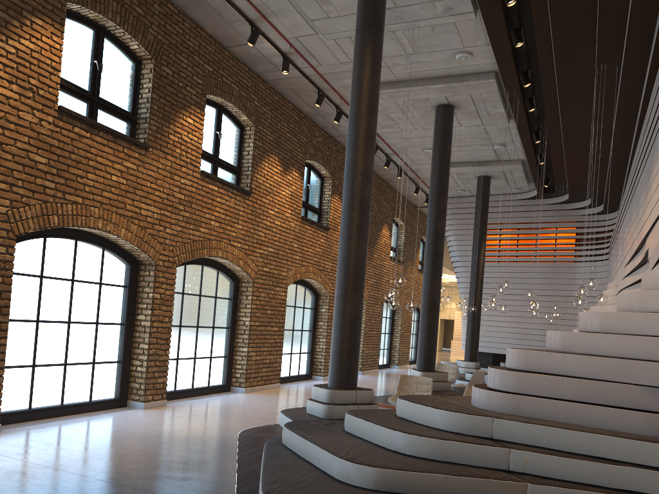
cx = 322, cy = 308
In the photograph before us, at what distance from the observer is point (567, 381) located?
438cm

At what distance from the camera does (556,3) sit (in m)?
7.17

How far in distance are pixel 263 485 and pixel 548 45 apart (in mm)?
7948

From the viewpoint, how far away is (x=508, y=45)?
8668 millimetres

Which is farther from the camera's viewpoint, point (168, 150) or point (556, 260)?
point (556, 260)

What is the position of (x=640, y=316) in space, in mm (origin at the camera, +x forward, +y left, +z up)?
(4264, -2388, -59)

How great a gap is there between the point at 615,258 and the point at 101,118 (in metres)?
10.9

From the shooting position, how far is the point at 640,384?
4098 mm

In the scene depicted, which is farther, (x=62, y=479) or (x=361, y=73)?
(x=361, y=73)

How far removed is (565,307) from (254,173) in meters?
11.4

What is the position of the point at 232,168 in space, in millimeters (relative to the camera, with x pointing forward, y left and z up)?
(10674, 1710, 2626)

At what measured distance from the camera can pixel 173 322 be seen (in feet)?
31.6

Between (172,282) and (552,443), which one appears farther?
(172,282)

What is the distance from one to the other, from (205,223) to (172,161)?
1255mm

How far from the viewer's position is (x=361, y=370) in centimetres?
1722

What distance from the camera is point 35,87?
656 cm

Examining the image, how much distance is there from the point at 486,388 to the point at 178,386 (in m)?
6.36

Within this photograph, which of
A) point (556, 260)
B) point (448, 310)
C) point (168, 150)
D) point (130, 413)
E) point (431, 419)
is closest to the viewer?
point (431, 419)

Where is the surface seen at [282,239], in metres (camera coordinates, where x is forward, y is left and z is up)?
(12.18, 0.87, 1.48)

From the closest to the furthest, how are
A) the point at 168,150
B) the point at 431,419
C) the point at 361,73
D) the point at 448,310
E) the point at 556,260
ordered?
the point at 431,419, the point at 361,73, the point at 168,150, the point at 556,260, the point at 448,310

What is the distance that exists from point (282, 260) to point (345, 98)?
3.61 metres

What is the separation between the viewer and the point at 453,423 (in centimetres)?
449

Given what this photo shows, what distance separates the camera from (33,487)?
4.64 m
